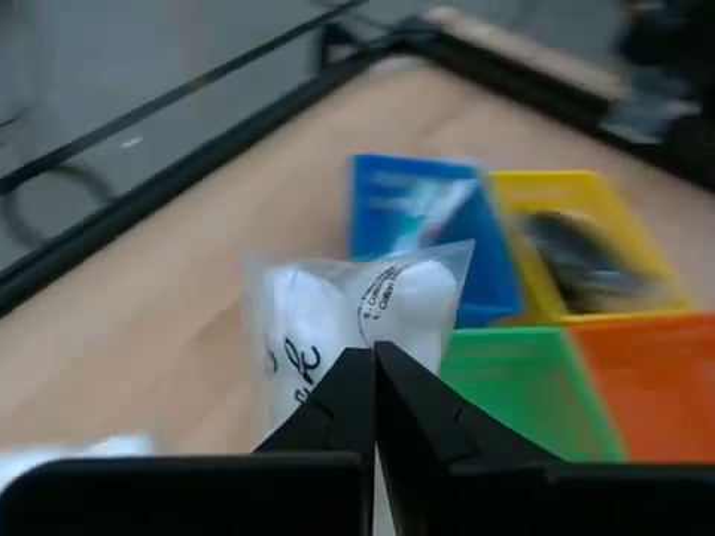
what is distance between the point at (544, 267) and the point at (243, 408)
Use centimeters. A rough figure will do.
Around 24 cm, point to point.
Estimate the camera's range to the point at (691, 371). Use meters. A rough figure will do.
0.39 m.
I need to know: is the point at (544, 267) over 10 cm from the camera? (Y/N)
Y
